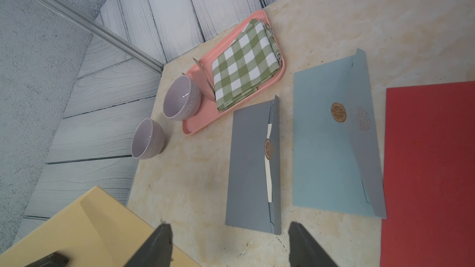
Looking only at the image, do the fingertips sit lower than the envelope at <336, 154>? Yes.
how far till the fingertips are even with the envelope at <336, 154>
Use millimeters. That'd be 155 millimeters.
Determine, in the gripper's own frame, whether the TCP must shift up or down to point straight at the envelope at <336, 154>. The gripper should go down.
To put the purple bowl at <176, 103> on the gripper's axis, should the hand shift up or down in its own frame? Shift down.
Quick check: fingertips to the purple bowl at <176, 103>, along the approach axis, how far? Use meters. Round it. 0.41 meters from the fingertips.
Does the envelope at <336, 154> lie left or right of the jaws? Right for the envelope at <336, 154>.
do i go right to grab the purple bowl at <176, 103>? no
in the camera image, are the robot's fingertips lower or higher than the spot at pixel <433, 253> In the camera image, the robot's fingertips appear higher than the spot at pixel <433, 253>.
